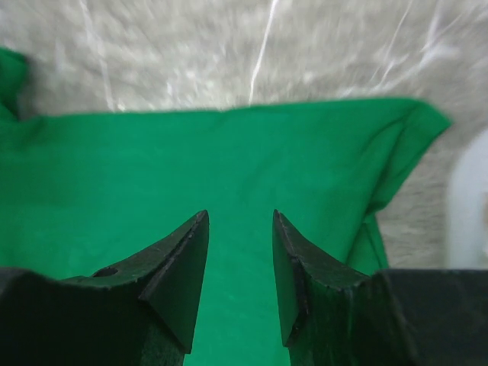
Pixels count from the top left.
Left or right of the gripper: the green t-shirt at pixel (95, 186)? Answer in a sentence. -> Relative to my fingers, the green t-shirt is on my left.
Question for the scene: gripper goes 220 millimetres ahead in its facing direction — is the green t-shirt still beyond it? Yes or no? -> no
